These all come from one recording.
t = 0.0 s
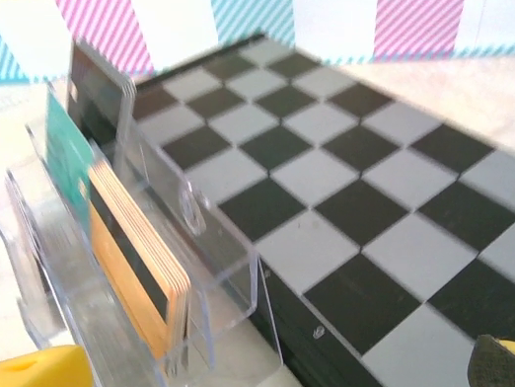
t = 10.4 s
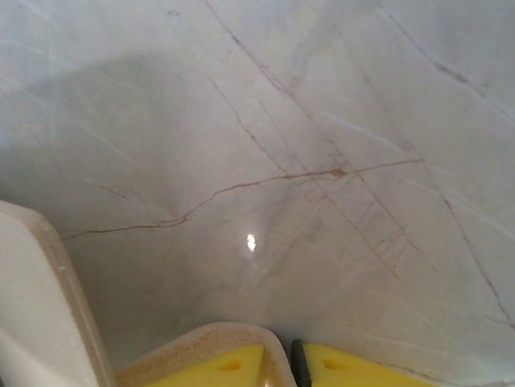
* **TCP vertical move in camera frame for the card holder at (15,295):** up
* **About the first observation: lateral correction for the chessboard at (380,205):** right
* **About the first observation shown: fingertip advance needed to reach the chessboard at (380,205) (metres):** 0.13
